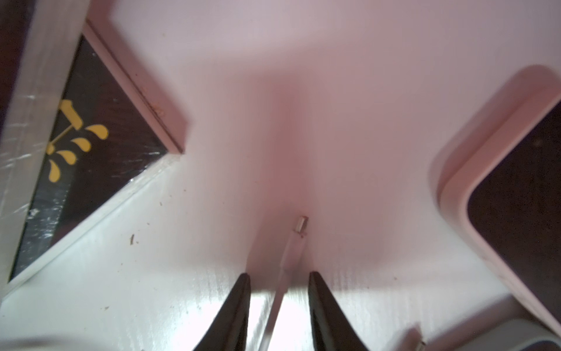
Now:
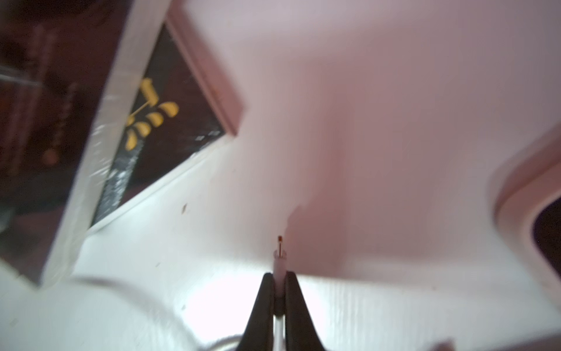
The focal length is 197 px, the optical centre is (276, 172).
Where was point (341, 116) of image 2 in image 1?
[290, 122]
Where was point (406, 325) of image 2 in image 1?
[375, 319]
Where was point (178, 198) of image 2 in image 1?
[124, 229]
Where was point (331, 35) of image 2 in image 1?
[270, 43]
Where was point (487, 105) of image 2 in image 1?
[418, 101]
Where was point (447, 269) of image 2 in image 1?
[404, 258]
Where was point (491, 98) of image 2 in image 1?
[421, 94]
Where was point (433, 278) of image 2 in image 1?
[393, 269]
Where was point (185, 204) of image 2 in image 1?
[132, 235]
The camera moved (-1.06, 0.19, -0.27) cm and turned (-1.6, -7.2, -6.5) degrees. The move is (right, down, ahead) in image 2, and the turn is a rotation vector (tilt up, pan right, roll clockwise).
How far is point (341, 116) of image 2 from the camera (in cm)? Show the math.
Match in image 1: (290, 122)
Lens distortion: small
With the camera's turn undone = (290, 122) rotated by (1.6, 7.2, 6.5) degrees = (321, 118)
Parallax in x = 321 - 341 = -20 px
Pixels from centre = 321 - 276 = 45 px
Depth = (focal length * move right - pixels from centre * move ahead) / parallax = (197 * (-1.06) - 45 * (-0.27)) / (-20) = (-208.82 - (-12.15)) / (-20) = -196.67 / (-20) = 9.8 cm
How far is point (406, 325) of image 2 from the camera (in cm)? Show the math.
Match in image 1: (375, 319)
Lens distortion: small, but non-square pixels can throw off triangulation
Depth: about 10.1 cm
